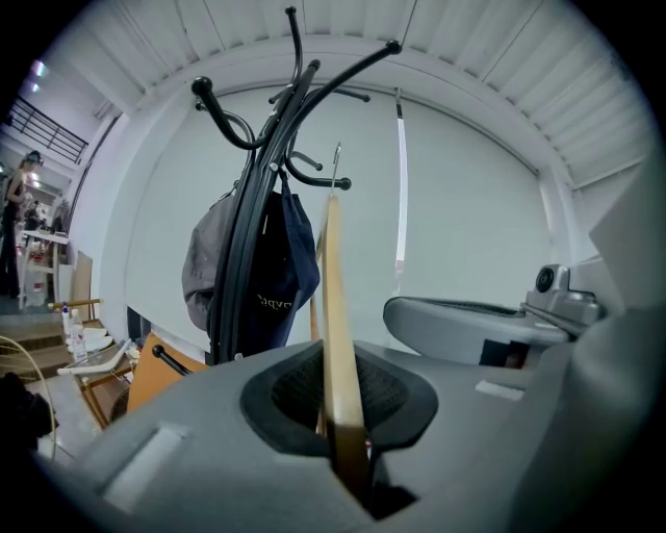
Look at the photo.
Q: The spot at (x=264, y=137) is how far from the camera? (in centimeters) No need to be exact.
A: About 18 cm
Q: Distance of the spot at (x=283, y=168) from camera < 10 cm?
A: No
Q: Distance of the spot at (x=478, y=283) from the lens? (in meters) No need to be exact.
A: About 0.67 m
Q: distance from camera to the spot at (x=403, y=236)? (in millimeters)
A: About 668 mm
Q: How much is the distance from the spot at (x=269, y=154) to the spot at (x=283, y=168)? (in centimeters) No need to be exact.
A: About 3 cm
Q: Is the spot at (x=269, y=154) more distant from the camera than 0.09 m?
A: Yes
